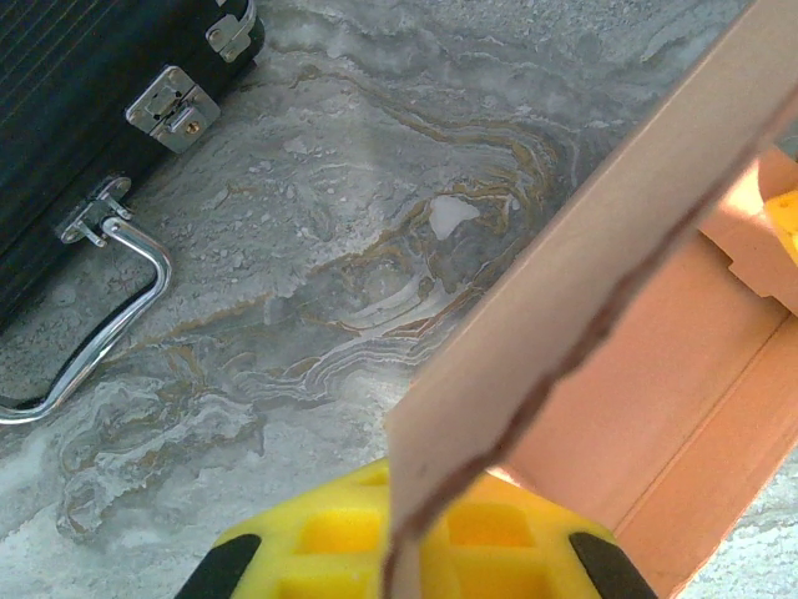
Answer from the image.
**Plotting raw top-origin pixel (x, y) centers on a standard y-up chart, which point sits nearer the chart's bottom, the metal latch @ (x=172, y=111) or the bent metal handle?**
the metal latch

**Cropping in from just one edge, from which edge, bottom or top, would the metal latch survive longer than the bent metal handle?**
bottom

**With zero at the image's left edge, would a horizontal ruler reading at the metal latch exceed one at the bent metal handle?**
yes

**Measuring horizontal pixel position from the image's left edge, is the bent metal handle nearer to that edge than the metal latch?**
yes

